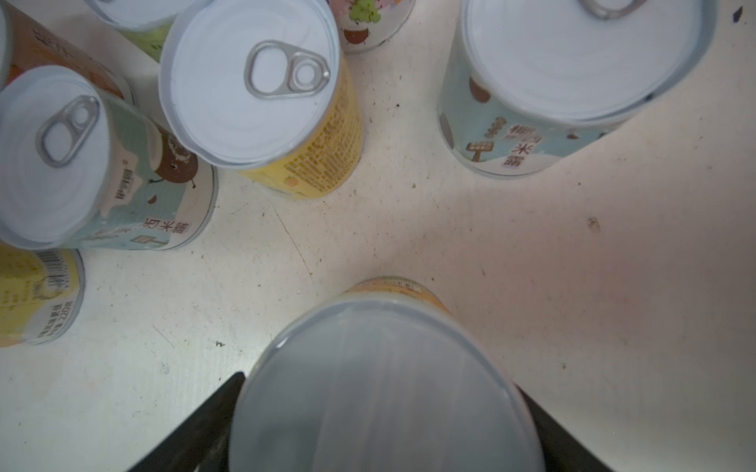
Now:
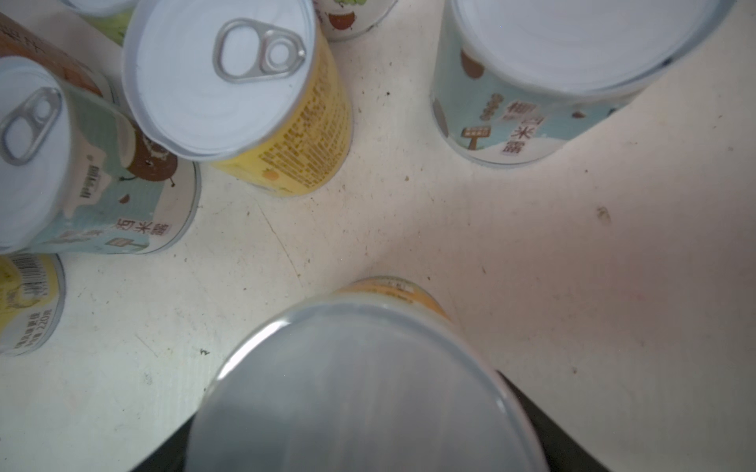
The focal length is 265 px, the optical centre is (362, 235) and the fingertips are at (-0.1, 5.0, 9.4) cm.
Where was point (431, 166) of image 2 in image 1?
[437, 174]
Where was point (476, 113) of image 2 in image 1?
[481, 131]
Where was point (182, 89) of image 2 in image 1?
[214, 102]
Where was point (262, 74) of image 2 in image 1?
[290, 92]
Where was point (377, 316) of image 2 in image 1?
[399, 313]
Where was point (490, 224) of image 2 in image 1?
[490, 230]
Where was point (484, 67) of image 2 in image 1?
[490, 94]
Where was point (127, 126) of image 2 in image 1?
[155, 131]
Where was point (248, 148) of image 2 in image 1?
[276, 159]
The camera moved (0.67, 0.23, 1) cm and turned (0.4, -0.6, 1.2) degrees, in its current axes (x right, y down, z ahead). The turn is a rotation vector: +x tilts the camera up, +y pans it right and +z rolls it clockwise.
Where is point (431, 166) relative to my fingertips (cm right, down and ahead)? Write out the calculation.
Match in image 1: (437, 174)
Lens distortion: small
Corrected for the turn = (437, 174) rotated by (-0.4, 0.6, -1.2) degrees = (439, 174)
Disparity in x = 439 - 431 = 8 px, too small to triangulate
Depth ≈ 13.8 cm
Right of the camera ≈ 3.6 cm
Down from the camera ≈ -3.4 cm
Offset = (right, down, depth) - fingertips = (3.6, -3.4, 13.8) - (-0.1, 5.0, 9.4) = (3.7, -8.4, 4.4) cm
If I closed now, would that point be between the fingertips? no
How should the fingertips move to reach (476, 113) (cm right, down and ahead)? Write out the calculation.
Match in image 1: (481, 131)
Lens distortion: small
Corrected for the turn = (481, 131) rotated by (-0.4, 0.6, -1.2) degrees = (482, 130)
Disparity in y = 130 - 113 = 17 px
Pixels from centre = 130 - 235 = -105 px
Depth = (focal length × move down - pixels from centre × move ahead) / disparity = (265 × 0.23 - (-105) × 1) / 17 = (60.95 - (-105)) / 17 = 165.95 / 17 = 9.8 cm
Right of the camera ≈ 4.2 cm
Down from the camera ≈ -4.2 cm
Offset = (right, down, depth) - fingertips = (4.2, -4.2, 9.8) - (-0.1, 5.0, 9.4) = (4.3, -9.2, 0.4) cm
If I closed now, would that point be between the fingertips? no
